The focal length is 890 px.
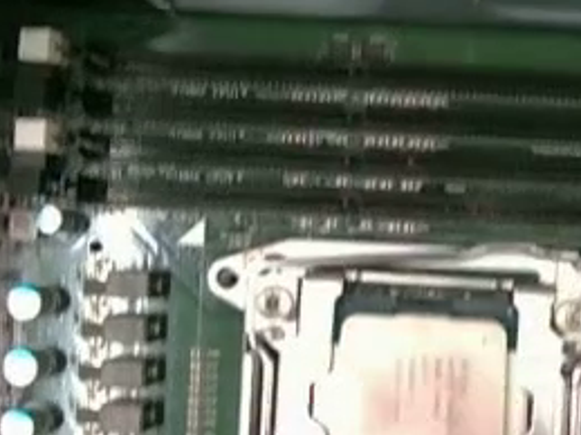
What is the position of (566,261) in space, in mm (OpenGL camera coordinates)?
(64, -10, -200)

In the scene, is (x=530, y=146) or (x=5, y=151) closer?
(x=530, y=146)

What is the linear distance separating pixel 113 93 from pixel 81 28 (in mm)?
18

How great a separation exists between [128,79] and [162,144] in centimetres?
1.7

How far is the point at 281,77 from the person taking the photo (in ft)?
0.71

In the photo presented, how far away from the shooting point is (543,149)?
20.5cm

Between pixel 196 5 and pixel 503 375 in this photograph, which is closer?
pixel 503 375

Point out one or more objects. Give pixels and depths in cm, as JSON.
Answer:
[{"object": "silvery square cpu cover", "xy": [420, 406], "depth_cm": 19.9}]

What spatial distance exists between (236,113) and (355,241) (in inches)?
1.62

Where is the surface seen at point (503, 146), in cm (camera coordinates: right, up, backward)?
(5.0, 1.7, -20.7)

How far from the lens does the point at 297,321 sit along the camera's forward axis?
210 millimetres

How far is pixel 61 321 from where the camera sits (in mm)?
222

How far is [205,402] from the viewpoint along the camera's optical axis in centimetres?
21.5

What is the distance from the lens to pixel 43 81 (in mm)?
211

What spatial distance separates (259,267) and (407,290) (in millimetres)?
35

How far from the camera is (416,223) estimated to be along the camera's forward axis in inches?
8.22

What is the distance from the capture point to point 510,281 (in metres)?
0.20
